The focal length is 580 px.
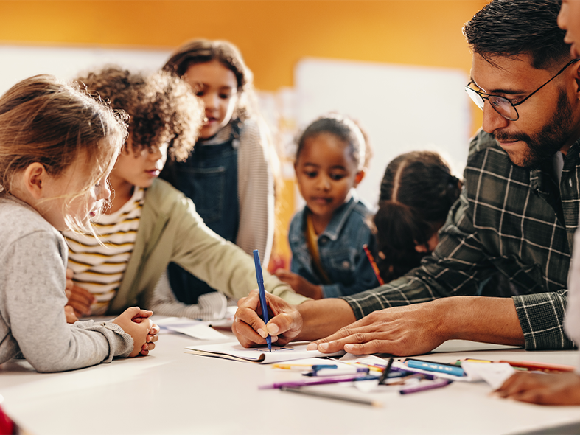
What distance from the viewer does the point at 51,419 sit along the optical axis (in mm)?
666

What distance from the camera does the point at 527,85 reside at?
117cm

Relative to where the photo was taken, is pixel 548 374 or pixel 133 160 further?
pixel 133 160

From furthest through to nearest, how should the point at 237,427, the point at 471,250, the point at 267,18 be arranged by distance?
the point at 267,18, the point at 471,250, the point at 237,427

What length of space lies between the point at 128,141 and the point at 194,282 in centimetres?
68

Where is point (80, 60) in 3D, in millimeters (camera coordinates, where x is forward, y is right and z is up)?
(3962, -1432, 1076)

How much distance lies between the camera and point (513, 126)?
1.21 m

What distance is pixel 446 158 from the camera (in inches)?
71.7

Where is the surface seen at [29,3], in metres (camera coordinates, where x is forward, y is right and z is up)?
(3.88, -1.74, 1.43)

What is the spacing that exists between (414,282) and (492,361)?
1.54 ft

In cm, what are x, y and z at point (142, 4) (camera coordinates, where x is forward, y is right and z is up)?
(407, -104, 150)

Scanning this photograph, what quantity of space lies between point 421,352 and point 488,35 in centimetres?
66

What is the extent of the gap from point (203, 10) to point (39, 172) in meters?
3.56

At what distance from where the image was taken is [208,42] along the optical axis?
206cm

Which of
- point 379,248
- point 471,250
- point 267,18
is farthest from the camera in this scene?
point 267,18

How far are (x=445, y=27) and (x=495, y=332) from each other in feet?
14.2

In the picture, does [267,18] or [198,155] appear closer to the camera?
[198,155]

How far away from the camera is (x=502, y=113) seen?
121 centimetres

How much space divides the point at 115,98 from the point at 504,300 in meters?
1.12

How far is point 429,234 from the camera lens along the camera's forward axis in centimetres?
170

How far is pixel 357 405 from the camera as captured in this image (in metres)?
0.71

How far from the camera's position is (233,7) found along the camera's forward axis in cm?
426
